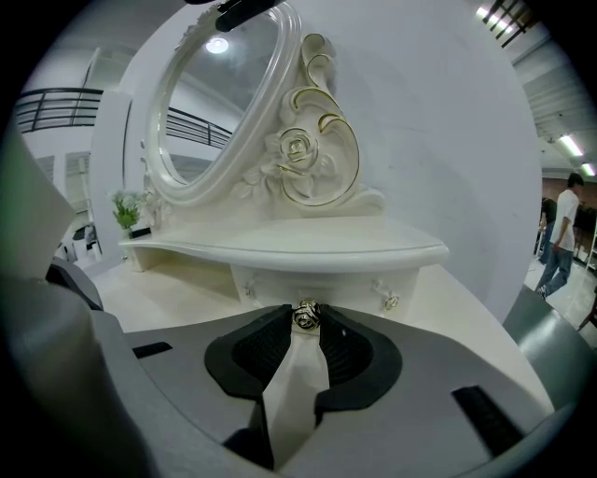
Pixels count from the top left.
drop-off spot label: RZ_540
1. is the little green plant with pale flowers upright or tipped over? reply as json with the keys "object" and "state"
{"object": "plant", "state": "upright"}
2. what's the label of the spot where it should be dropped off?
the drop-off spot label is RZ_540.
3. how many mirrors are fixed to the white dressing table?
there is one mirror on it.
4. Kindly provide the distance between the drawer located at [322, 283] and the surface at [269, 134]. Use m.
0.216
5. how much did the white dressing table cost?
can't tell from the photo
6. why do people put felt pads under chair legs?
they keep the legs from scratching the floor and make the chair quieter to move.
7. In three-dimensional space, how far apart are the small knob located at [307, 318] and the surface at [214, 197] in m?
0.258
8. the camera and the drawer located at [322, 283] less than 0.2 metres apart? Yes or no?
yes
